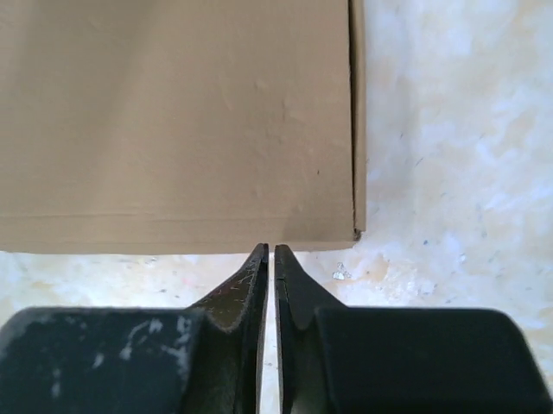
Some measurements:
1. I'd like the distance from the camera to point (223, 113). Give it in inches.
7.6in
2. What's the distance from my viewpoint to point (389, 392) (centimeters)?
2.9cm
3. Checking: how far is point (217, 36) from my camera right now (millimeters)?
191mm
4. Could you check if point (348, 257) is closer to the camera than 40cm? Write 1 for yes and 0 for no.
1
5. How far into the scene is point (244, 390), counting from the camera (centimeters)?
6.9cm
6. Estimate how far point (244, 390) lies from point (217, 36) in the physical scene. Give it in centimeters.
18.4cm
